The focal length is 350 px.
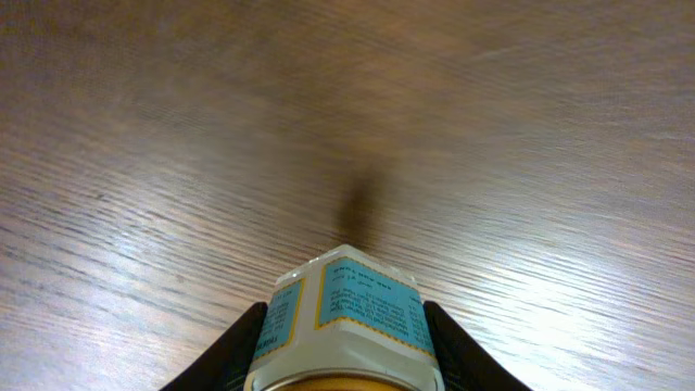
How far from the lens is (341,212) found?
0.351 ft

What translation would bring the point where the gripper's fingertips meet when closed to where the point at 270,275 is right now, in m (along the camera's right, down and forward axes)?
(-0.025, -0.007, 0.023)

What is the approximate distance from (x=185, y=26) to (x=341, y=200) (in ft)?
0.200

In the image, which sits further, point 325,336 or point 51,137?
point 51,137

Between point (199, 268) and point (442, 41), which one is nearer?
point (442, 41)

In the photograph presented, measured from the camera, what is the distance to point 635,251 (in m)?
0.109

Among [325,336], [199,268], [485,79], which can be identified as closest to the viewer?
[325,336]

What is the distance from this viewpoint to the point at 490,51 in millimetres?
87

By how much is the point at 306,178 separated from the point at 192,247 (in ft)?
0.151

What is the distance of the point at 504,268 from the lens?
113 mm

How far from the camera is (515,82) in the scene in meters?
0.089

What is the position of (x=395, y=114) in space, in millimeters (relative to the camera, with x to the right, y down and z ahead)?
(12, -22, 94)

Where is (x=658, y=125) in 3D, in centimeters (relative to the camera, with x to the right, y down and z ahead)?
(8.2, -1.9, 9.2)

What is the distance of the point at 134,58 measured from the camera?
0.299 feet

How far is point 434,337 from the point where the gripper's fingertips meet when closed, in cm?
2.7

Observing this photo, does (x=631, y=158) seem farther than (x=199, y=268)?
No

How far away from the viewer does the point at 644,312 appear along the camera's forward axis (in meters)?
0.118

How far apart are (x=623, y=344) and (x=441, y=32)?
126 mm

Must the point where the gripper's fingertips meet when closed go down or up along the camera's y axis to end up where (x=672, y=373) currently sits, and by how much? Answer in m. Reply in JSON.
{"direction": "down", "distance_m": 0.031}

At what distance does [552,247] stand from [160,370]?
0.503 feet

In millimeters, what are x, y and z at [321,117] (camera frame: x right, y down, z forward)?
(-7, -21, 95)

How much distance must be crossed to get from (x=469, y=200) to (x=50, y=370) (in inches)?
7.00

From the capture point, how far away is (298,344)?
6.9 cm

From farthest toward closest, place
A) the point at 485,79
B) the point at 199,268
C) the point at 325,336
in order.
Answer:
the point at 199,268
the point at 485,79
the point at 325,336

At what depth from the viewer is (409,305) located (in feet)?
0.275

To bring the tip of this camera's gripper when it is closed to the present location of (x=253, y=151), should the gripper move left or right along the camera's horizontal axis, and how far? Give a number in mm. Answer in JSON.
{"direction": "left", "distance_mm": 26}
